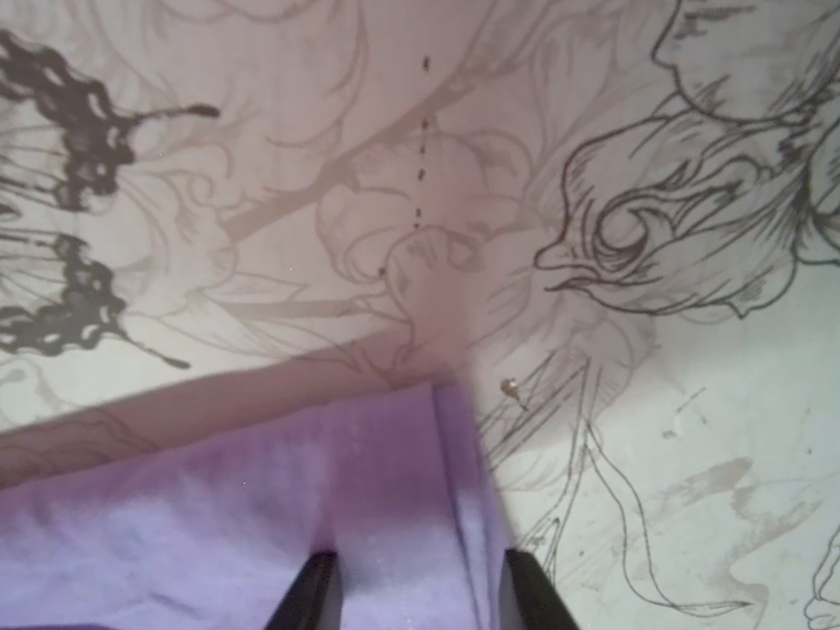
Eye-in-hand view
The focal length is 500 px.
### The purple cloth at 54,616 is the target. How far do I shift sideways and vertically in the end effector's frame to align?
left 8.3 centimeters and down 2.1 centimeters

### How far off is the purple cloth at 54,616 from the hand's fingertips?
approx. 8.6 centimeters

